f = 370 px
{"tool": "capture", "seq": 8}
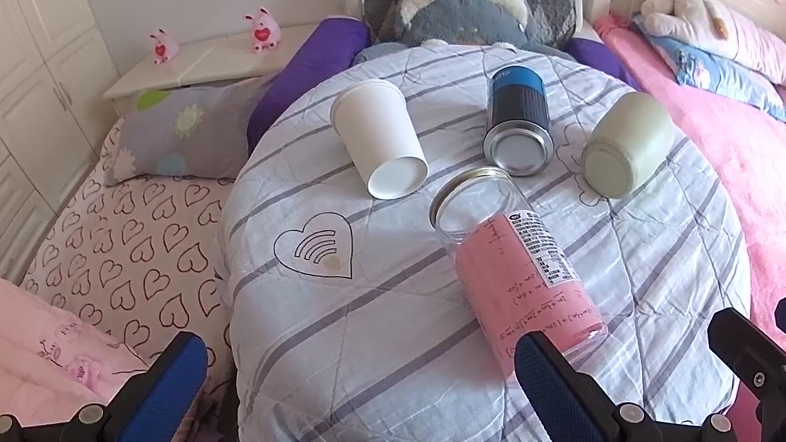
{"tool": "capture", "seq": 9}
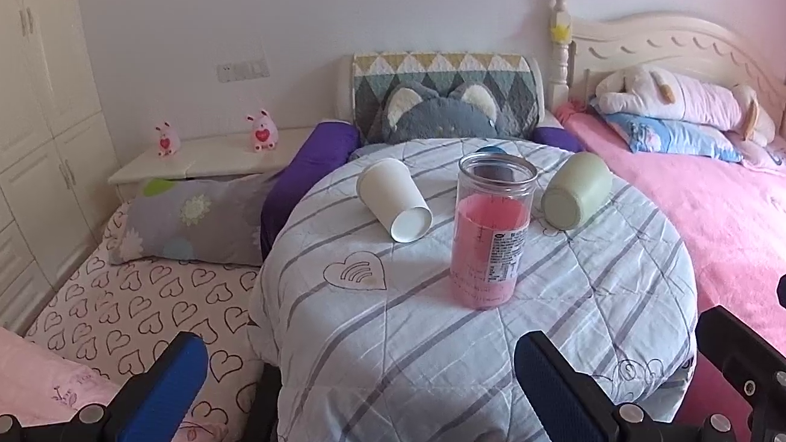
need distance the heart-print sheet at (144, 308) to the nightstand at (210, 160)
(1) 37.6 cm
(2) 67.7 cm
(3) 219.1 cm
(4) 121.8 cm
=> (2)
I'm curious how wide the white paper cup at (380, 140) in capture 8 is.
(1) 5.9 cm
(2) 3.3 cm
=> (1)
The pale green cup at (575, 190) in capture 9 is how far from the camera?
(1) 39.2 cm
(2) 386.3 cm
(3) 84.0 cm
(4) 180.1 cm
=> (1)
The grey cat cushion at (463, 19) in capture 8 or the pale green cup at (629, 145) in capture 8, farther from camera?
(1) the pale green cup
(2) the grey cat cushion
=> (2)
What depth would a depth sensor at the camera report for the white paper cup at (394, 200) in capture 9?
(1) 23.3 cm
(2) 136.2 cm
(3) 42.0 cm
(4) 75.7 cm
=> (3)
